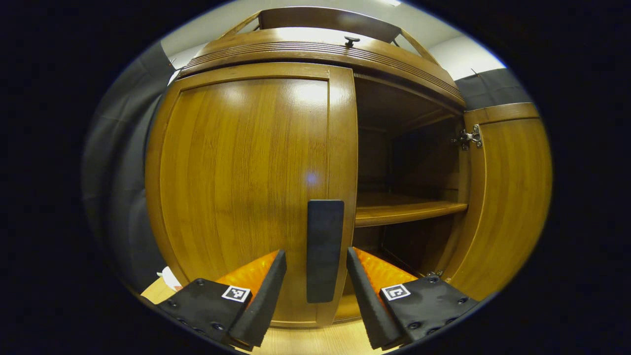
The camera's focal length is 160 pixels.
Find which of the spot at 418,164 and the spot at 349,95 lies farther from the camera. the spot at 418,164
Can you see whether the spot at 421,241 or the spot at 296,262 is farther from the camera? the spot at 421,241
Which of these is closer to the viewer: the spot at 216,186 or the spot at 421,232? the spot at 216,186
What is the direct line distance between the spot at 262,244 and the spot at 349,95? 0.220 meters
